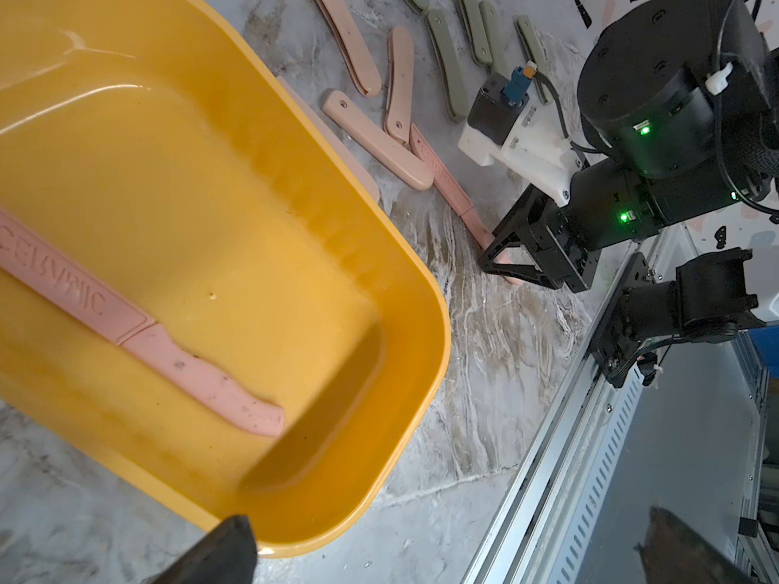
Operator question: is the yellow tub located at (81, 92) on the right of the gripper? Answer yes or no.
No
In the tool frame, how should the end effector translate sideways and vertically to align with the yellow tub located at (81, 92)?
Left: 181 mm; up: 89 mm.
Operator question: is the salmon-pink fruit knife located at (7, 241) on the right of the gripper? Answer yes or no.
No
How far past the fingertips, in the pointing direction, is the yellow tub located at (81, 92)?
About 157 mm.
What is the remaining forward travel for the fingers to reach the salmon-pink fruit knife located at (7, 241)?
Roughly 103 mm.
